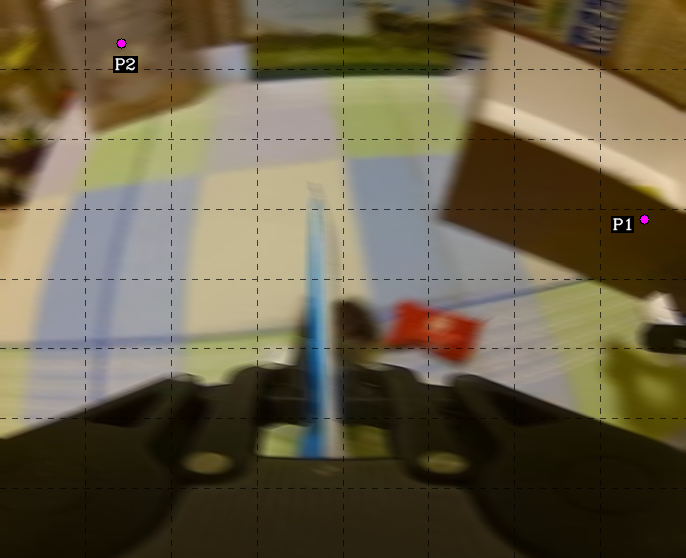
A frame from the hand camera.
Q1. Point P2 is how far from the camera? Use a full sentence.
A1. Point P2 sits 12.7 in from the camera.

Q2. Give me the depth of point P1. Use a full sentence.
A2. The camera is separated from point P1 by 10.0 in.

